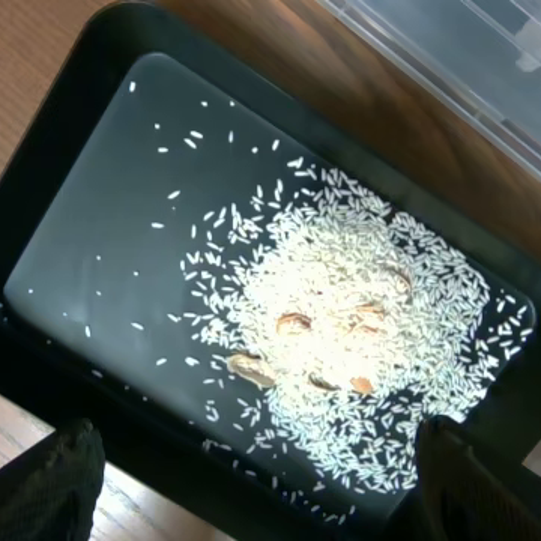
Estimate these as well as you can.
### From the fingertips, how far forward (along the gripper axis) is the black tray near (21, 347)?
That'd be 0.146 m.

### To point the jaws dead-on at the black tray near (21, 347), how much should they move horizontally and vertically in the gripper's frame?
Move 0.125 m left and 0.080 m down.

